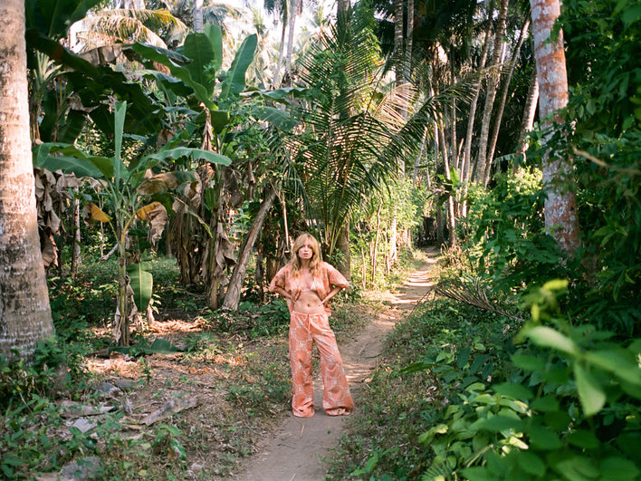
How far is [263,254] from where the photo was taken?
9.61m

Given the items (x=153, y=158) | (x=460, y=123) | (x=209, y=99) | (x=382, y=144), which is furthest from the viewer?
(x=460, y=123)

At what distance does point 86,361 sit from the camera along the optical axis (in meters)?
5.44

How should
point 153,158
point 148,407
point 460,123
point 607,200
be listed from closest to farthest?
1. point 607,200
2. point 148,407
3. point 153,158
4. point 460,123

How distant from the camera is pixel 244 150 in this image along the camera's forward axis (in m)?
8.78

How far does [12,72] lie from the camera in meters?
4.34

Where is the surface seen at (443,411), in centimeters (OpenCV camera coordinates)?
(91, 127, 369)

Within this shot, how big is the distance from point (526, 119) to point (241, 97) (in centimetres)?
596

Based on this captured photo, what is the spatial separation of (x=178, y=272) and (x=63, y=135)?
503 centimetres

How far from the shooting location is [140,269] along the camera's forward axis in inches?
276

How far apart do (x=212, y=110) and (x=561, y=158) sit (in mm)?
5720

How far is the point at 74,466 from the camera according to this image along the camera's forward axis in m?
3.32

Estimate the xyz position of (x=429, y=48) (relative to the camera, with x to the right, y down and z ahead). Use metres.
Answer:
(4.07, -7.17, 18.56)

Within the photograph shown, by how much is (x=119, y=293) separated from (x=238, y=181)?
10.3ft

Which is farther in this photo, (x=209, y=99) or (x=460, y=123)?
(x=460, y=123)

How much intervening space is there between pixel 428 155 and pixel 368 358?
15084 millimetres

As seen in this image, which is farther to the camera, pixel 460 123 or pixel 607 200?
pixel 460 123

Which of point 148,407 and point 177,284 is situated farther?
point 177,284

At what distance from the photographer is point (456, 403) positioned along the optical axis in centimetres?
344

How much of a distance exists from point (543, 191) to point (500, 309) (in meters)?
1.38

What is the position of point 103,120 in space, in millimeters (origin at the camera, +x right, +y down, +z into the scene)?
(-3870, -2132, 8758)

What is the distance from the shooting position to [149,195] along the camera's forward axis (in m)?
6.34

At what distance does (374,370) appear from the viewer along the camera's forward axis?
661 centimetres
